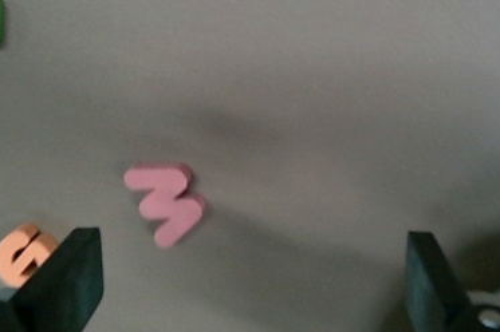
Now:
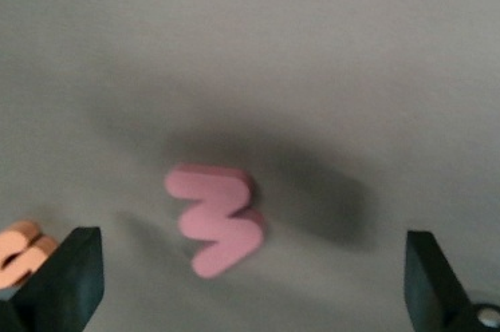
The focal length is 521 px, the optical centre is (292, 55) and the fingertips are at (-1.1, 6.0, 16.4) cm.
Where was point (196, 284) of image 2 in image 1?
[158, 254]
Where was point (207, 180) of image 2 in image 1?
[155, 174]
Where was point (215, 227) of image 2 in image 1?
[166, 208]
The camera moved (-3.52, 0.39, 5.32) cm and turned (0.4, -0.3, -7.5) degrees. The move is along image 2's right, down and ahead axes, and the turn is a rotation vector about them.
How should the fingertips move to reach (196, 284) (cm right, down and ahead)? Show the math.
Match in image 1: (158, 254)
Lens distortion: small
With the camera's turn undone = (158, 254) rotated by (-0.4, 0.3, 7.5) degrees = (135, 239)
Parallax in x = 135 - 196 = -61 px
Pixels from centre = 135 - 292 = -157 px
Depth = (focal length · move right - pixels from centre · move ahead) / parallax = (521 · (-3.52) - (-157) · 5.32) / (-61) = (-1833.92 - (-835.24)) / (-61) = -998.68 / (-61) = 16.4 cm
Right of the camera = (x - centre x) · depth / focal length = (196 - 292) · 16.4 / 521 = -3.0 cm
Down from the camera = (y - centre y) · depth / focal length = (284 - 55) · 16.4 / 521 = 7.2 cm
Offset = (right, down, depth) - fingertips = (-3.0, 7.2, 16.4) - (-1.1, 6.0, 16.4) = (-1.9, 1.2, 0.0) cm
Between the fingers? maybe
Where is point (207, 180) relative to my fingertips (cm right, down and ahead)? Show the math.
Match in image 1: (155, 174)
Lens distortion: small
With the camera's turn undone = (155, 174) rotated by (-0.4, 0.3, 7.5) degrees = (143, 159)
Parallax in x = 143 - 207 = -64 px
Pixels from centre = 143 - 292 = -149 px
Depth = (focal length · move right - pixels from centre · move ahead) / parallax = (521 · (-3.52) - (-149) · 5.32) / (-64) = (-1833.92 - (-792.68)) / (-64) = -1041.24 / (-64) = 16.3 cm
Right of the camera = (x - centre x) · depth / focal length = (207 - 292) · 16.3 / 521 = -2.7 cm
Down from the camera = (y - centre y) · depth / focal length = (180 - 55) · 16.3 / 521 = 3.9 cm
Offset = (right, down, depth) - fingertips = (-2.7, 3.9, 16.3) - (-1.1, 6.0, 16.4) = (-1.6, -2.1, -0.1) cm
Between the fingers? no
